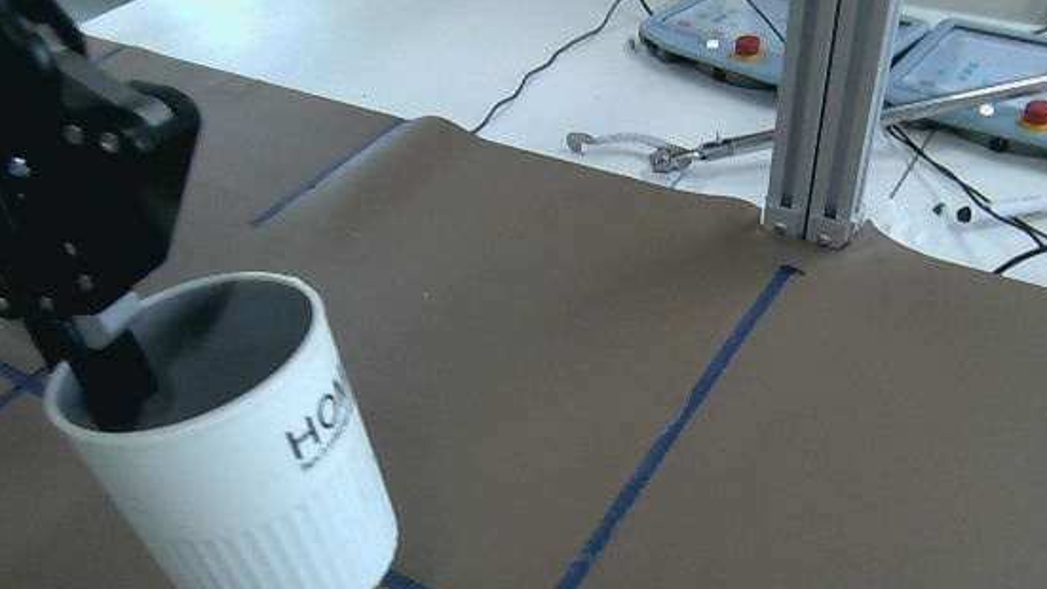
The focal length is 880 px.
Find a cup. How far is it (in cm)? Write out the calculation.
Pixel: (246, 479)
Endpoints: (139, 536), (348, 380)
Span in the image = √((348 − 139)² + (536 − 380)²) = 261 px
Real span ≈ 8.4 cm
Depth = focal length × real span ÷ span in the image = 880 × 8.4 ÷ 261 = 28.3 cm
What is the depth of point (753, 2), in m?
1.12
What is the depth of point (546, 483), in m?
0.50
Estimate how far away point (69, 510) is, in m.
0.50
